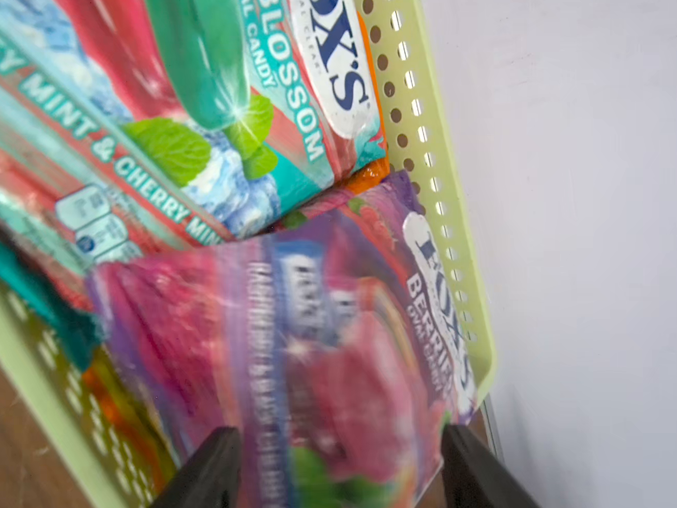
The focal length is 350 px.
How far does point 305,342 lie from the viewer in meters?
0.122

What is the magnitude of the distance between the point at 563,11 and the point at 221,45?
24.1 cm

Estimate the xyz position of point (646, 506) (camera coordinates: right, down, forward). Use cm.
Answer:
(27.7, 21.3, 33.1)

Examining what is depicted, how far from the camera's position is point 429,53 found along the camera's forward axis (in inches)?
7.60

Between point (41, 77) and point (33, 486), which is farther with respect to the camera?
point (33, 486)

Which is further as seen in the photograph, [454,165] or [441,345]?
[454,165]

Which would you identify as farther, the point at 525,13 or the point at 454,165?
the point at 525,13

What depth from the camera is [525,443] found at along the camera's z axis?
39.2cm

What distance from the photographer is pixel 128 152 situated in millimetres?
102

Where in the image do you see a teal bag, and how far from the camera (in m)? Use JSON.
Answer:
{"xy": [137, 98], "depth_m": 0.101}

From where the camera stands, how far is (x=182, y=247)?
0.117m

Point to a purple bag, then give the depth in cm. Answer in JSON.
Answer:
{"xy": [298, 324], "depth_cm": 12.2}

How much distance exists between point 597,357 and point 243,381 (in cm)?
32.5

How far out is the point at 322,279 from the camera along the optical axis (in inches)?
5.18

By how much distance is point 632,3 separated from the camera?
0.218 m

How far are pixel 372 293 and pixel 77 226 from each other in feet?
0.341

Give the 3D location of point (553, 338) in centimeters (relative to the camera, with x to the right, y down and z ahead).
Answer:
(19.6, 7.2, 33.0)

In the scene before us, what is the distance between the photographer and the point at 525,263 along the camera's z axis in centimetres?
32.2
